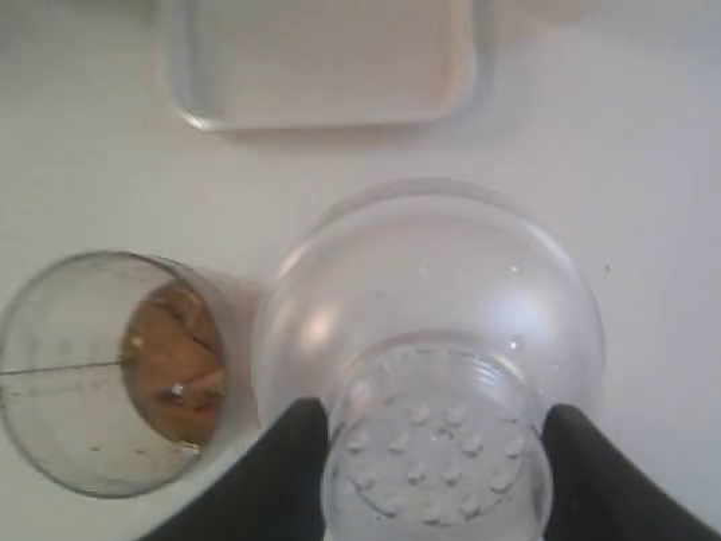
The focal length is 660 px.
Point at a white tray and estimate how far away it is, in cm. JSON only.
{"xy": [249, 63], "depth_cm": 38.0}
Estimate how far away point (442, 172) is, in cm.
37.0
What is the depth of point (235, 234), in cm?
38.0
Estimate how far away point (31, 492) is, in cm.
38.4
